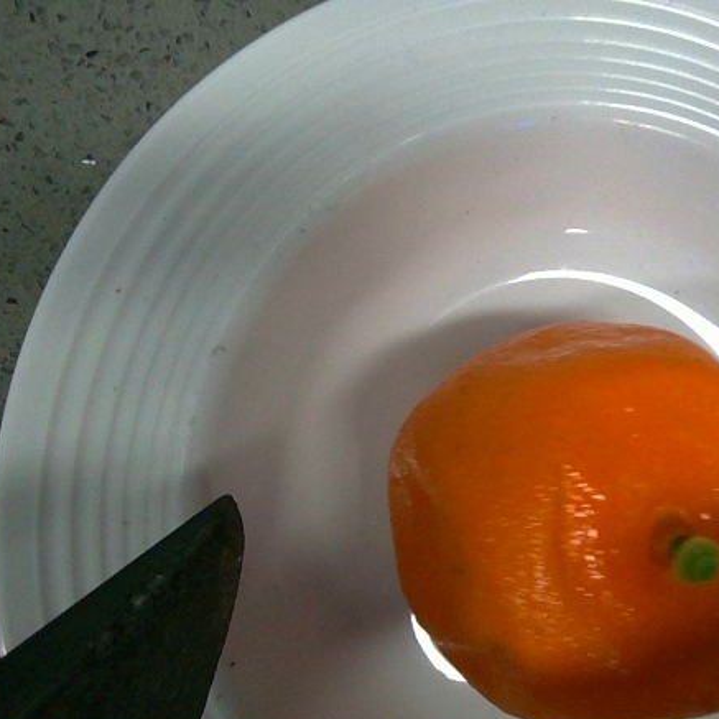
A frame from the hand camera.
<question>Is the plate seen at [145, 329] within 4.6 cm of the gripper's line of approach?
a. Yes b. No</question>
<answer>b</answer>
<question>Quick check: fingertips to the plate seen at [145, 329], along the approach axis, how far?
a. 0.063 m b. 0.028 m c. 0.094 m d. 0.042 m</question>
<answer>b</answer>
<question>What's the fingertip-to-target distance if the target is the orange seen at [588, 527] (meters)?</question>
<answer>0.016 m.</answer>
